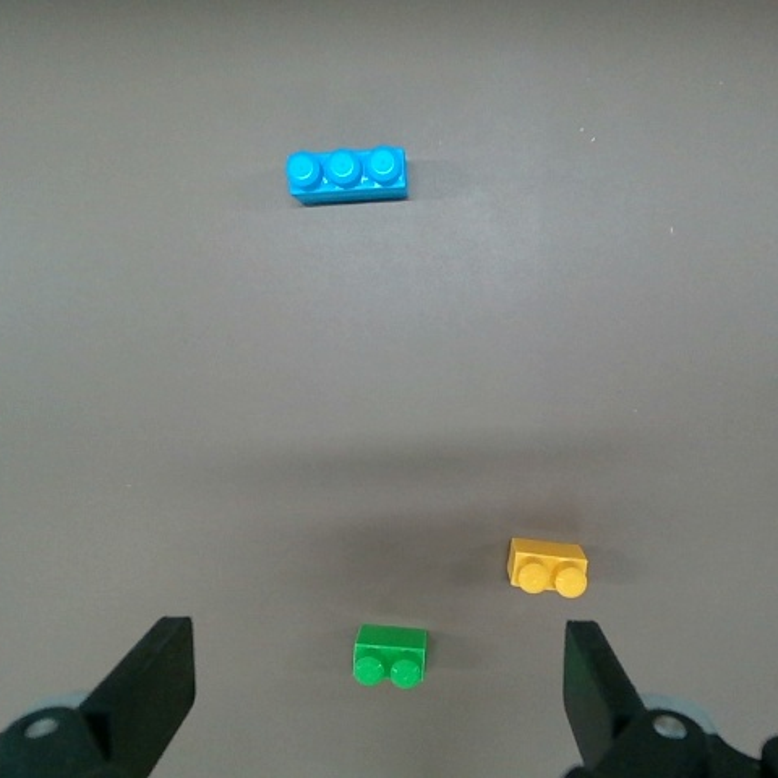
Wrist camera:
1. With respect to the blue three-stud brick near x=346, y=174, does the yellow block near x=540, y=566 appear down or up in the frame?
down
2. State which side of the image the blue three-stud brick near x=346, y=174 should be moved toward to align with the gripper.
right
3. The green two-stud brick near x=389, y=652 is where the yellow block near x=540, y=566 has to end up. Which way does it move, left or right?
left
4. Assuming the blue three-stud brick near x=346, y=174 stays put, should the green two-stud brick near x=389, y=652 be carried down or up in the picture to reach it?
up
